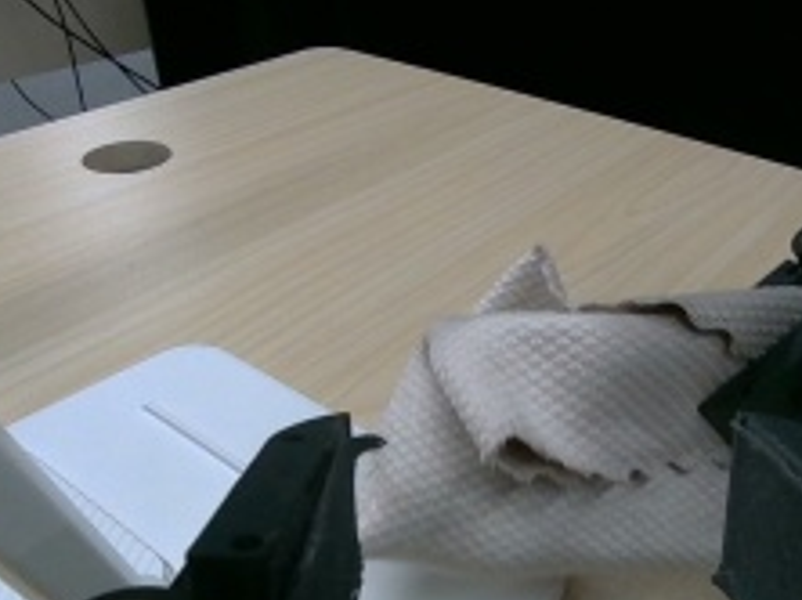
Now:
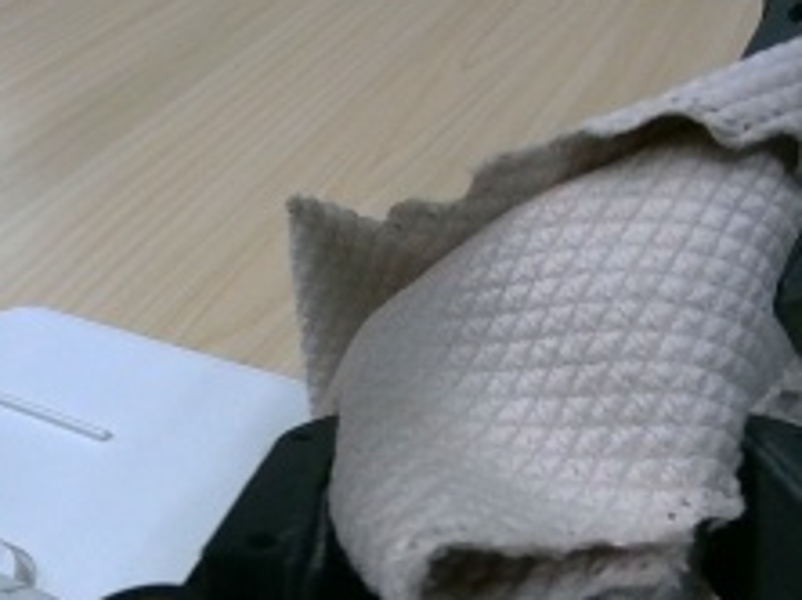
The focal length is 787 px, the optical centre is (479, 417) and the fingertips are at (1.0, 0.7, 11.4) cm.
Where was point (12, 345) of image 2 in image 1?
[190, 376]
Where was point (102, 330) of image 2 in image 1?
[268, 380]
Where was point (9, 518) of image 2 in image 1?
[160, 530]
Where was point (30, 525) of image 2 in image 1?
[177, 540]
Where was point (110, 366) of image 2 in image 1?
[270, 415]
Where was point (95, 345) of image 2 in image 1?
[261, 393]
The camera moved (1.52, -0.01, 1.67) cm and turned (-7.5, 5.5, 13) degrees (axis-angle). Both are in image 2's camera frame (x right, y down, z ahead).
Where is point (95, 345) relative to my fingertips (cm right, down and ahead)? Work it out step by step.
In image 1: (261, 393)
Lens distortion: small
Corrected for the turn = (261, 393) rotated by (7.5, -5.5, -13) degrees = (164, 348)
Parallax in x = 164 − 95 = 69 px
Pixels from centre = 164 − 479 = -315 px
Depth = (focal length × move right − pixels from centre × move ahead) ÷ parallax = (787 × 1.52 − (-315) × 1.67) ÷ 69 = (1196.24 − (-526.05)) ÷ 69 = 1722.29 ÷ 69 = 25.0 cm
Right of the camera = (x − centre x) × depth ÷ focal length = (95 − 479) × 25.0 ÷ 787 = -12.2 cm
Down from the camera = (y − centre y) × depth ÷ focal length = (345 − 417) × 25.0 ÷ 787 = -2.3 cm
From the fingertips = (right, down, depth) − fingertips = (-12.2, -2.3, 25.0) − (1.0, 0.7, 11.4) = (-13.2, -3.0, 13.6) cm
Between the fingers? no
